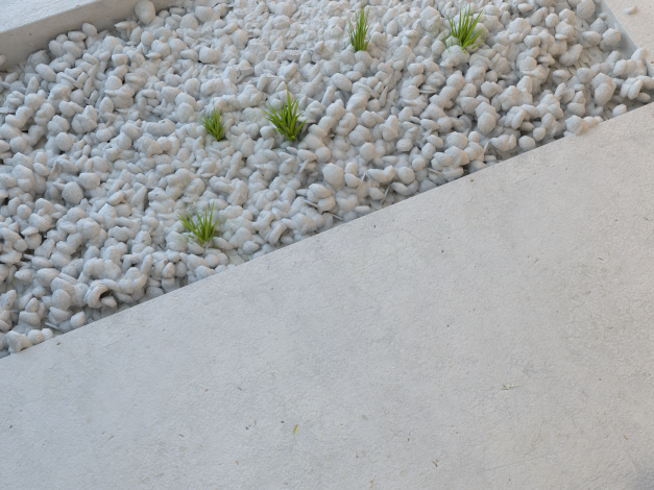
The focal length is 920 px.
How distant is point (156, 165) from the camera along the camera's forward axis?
1.99m

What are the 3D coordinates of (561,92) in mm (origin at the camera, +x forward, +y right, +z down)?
(2056, 516, -335)

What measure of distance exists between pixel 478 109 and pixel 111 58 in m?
0.83

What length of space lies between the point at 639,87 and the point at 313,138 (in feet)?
2.40

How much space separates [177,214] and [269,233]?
0.20m

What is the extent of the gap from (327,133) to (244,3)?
16.3 inches

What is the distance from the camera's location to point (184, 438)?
5.62 ft

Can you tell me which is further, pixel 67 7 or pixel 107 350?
pixel 67 7

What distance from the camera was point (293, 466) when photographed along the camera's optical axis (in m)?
1.69

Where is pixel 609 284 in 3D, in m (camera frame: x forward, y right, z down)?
(1.87, 0.57, 0.08)

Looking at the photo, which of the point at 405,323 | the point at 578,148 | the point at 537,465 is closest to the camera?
the point at 537,465

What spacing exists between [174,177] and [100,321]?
0.35 metres

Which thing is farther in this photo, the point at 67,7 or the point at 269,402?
the point at 67,7

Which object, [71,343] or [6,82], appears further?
[6,82]

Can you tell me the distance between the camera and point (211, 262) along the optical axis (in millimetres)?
1898

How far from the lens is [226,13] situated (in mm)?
2191

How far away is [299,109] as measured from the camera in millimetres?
2071

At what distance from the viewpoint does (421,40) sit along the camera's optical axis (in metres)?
2.13

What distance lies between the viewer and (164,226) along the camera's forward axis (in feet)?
6.35

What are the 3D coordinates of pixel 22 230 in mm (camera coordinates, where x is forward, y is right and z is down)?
(1917, -637, -29)

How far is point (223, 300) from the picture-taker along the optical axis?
6.02 feet

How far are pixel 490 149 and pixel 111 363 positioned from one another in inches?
37.2

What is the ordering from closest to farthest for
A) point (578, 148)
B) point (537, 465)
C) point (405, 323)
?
point (537, 465)
point (405, 323)
point (578, 148)
